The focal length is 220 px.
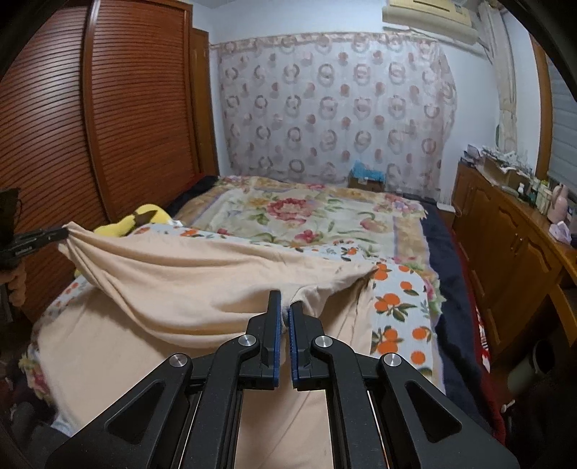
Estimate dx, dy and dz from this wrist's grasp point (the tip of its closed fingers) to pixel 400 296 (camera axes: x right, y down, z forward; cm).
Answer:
(17.8, 5.0, 16.8)

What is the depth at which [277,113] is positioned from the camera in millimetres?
1897

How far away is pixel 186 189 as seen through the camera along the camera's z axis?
127.5cm

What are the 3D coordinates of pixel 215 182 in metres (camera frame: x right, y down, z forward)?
(-0.462, -0.387, 1.454)

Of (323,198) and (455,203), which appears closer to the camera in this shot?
(323,198)

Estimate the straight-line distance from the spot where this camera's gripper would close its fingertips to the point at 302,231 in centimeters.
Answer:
86.4

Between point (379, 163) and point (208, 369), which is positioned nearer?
point (208, 369)

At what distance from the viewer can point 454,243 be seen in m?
0.85

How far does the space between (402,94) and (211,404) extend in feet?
7.05

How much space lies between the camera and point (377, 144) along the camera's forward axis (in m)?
1.75

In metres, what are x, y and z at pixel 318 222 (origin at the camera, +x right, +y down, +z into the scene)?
(0.172, -0.082, 1.069)

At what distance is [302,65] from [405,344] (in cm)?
217.0

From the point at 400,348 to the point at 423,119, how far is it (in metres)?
2.00

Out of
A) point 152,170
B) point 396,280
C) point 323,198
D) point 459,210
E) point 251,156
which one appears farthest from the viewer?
point 251,156

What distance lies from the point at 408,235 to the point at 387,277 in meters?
0.73

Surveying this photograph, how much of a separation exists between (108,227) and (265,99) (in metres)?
1.86

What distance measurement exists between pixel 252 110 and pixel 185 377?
232.3 centimetres

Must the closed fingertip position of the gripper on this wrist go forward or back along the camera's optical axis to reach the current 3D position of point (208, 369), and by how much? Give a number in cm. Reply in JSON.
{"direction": "back", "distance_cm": 6.4}

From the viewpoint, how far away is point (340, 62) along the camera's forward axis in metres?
1.45

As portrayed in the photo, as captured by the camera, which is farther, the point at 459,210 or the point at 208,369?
the point at 459,210

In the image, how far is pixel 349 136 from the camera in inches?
71.18

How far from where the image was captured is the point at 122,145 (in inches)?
31.17

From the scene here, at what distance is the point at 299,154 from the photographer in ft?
6.72

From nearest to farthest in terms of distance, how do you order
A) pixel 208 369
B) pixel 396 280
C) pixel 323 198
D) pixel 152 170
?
1. pixel 208 369
2. pixel 396 280
3. pixel 152 170
4. pixel 323 198

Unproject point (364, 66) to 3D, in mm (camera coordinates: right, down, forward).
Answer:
(707, -1490, 1402)

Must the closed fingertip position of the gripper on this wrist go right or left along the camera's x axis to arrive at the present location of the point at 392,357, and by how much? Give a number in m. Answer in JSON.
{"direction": "right", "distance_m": 0.038}

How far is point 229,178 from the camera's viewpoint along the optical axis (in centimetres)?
151.6
